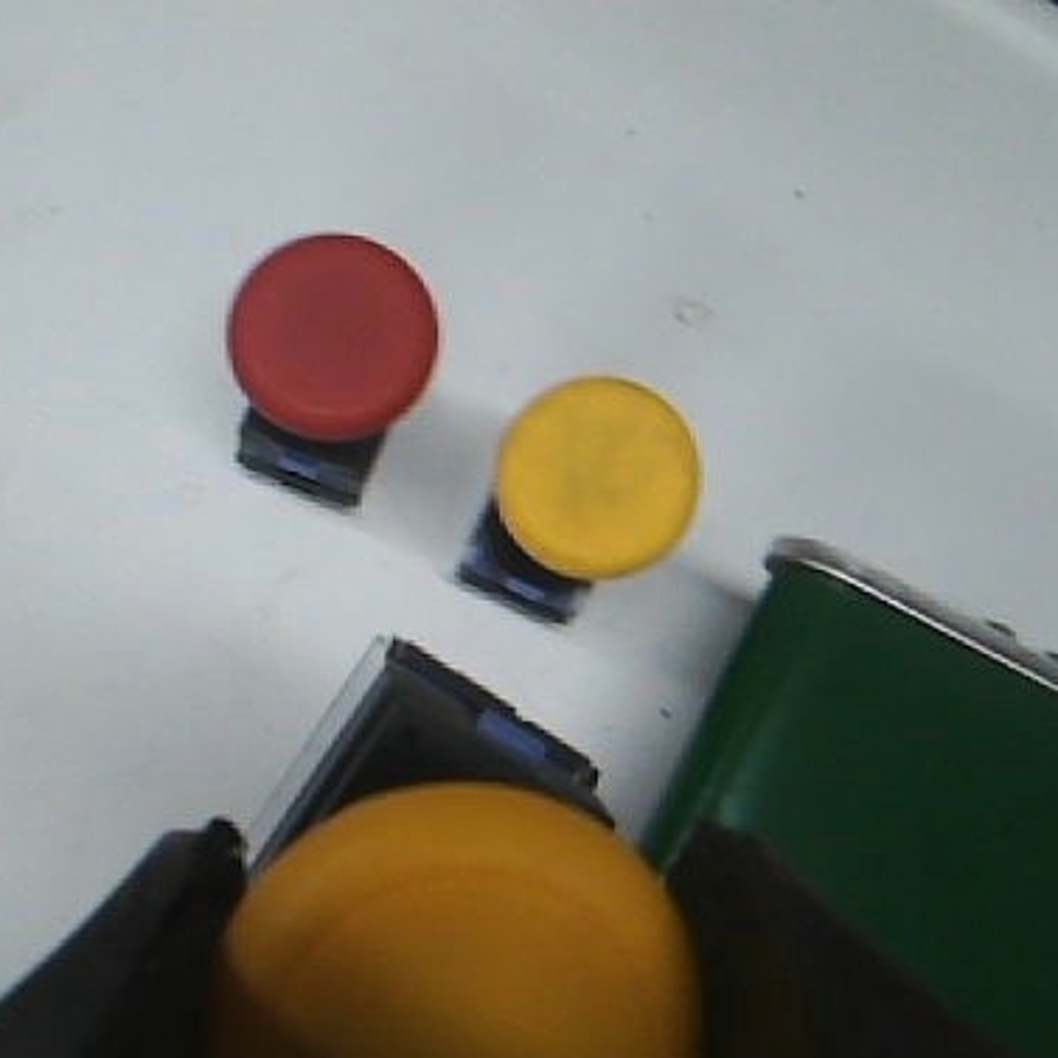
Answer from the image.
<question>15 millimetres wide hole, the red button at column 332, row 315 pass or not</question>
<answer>no</answer>
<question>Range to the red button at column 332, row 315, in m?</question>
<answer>About 0.248 metres.</answer>
